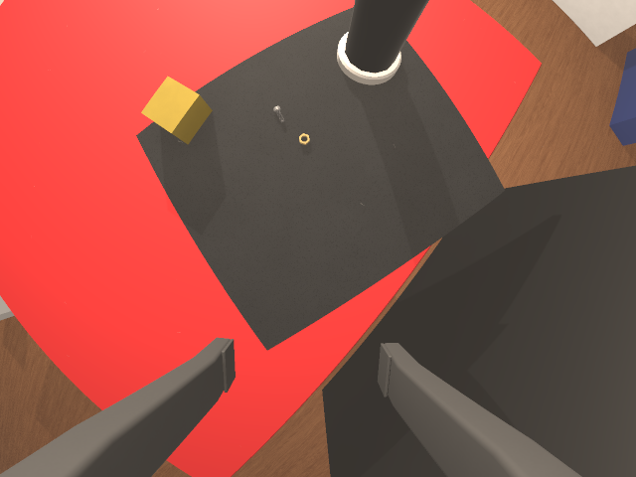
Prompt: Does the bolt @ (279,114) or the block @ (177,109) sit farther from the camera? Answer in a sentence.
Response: The bolt is farther.

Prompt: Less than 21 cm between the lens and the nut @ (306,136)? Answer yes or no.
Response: no

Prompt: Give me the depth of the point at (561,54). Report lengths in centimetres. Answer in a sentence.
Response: The camera is 115.5 cm from the point at (561,54).

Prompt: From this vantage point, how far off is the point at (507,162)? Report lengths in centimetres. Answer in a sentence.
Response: I'd estimate 116.5 cm.

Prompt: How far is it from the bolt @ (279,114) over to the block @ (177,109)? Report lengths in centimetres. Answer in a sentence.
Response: I get 13.3 cm.

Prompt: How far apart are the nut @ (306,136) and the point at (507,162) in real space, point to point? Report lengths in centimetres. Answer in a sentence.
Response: The distance is about 114.0 cm.

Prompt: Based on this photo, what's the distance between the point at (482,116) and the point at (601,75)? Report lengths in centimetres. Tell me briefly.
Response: Just about 180.3 cm.

